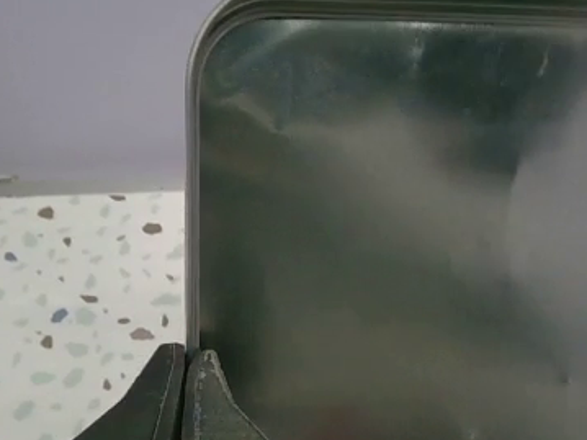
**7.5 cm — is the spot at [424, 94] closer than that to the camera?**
no

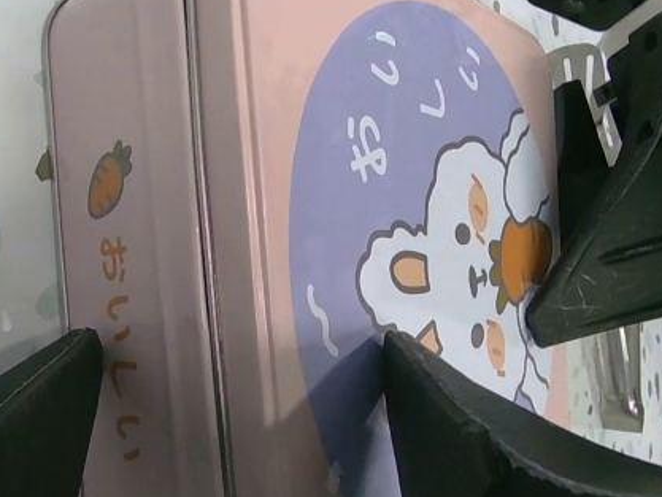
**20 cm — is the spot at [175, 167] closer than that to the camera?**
yes

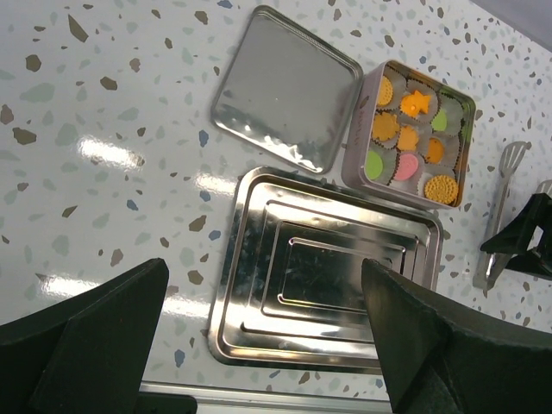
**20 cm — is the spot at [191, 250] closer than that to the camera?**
no

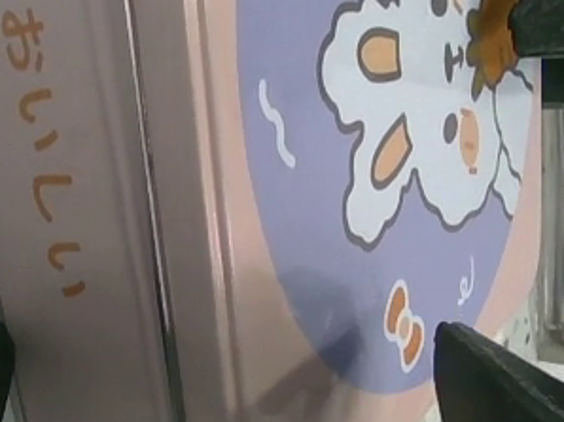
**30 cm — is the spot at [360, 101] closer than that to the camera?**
yes

